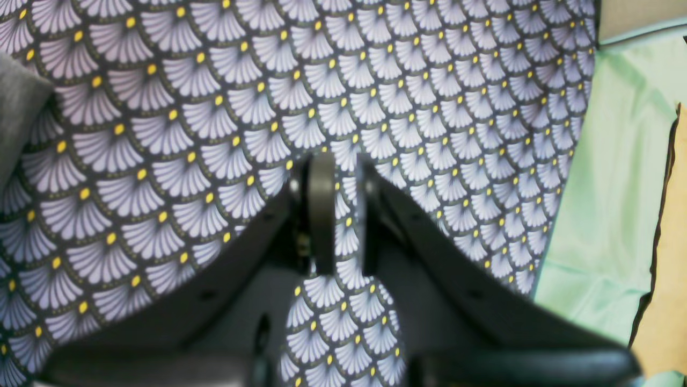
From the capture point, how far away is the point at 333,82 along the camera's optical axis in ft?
0.698

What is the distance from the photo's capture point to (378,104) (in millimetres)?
228

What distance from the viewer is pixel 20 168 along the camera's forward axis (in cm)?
15.1

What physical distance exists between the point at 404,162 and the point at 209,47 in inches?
6.24

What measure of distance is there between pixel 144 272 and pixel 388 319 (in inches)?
6.95

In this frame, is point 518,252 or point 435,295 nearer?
point 435,295

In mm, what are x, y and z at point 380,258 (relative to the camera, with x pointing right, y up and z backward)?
(12, -21, -96)

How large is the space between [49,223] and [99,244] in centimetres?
2.5

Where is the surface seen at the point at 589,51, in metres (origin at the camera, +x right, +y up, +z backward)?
(0.266, 0.154, -0.314)

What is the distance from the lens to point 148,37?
171mm

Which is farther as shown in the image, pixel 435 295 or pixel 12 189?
pixel 12 189

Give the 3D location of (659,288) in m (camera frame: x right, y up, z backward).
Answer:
(0.435, -0.129, -0.396)

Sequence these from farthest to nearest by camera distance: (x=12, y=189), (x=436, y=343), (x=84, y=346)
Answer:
(x=12, y=189) > (x=436, y=343) > (x=84, y=346)

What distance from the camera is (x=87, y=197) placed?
6.38 inches

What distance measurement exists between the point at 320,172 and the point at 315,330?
0.164m

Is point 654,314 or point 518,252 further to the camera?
point 654,314

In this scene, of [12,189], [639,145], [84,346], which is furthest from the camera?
[639,145]

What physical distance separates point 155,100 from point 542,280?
36.6cm

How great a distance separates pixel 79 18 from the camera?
0.158 metres

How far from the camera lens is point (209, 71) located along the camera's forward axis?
7.23 inches

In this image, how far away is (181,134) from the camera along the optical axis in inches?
7.06

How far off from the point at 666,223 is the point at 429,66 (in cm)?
42.9

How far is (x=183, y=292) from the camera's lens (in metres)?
0.059
